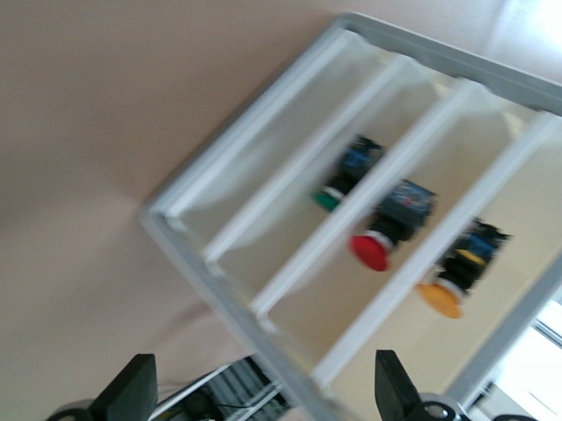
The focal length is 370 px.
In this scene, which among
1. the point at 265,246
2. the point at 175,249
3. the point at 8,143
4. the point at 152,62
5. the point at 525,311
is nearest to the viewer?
the point at 525,311

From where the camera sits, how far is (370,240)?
293 mm

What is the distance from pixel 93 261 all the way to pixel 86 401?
0.220m

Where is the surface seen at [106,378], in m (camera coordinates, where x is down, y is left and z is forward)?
(0.214, 0.222, 0.470)

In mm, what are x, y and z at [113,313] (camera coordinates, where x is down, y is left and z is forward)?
(114, 185, 413)

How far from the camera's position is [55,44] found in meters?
0.238

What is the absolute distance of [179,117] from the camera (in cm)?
32.6

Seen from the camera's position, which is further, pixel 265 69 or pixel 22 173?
pixel 265 69

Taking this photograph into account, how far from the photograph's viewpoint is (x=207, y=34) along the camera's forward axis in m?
0.299

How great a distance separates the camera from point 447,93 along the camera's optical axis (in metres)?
0.318

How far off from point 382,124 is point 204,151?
0.568ft

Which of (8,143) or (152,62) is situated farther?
(152,62)

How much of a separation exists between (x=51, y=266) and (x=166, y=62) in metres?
0.201

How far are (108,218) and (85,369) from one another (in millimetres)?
218

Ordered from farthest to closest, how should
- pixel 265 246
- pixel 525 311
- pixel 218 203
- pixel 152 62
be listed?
pixel 218 203 > pixel 265 246 > pixel 152 62 > pixel 525 311

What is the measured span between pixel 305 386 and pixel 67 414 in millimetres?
166

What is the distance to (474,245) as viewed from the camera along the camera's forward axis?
0.927ft

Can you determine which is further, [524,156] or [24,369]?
[24,369]

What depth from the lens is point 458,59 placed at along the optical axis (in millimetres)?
295

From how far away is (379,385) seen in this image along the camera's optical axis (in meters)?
0.138

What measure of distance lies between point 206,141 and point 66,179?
124mm

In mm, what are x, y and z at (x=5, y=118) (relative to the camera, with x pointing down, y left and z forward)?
(-59, 177, 243)

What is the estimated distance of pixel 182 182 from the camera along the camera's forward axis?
13.78 inches
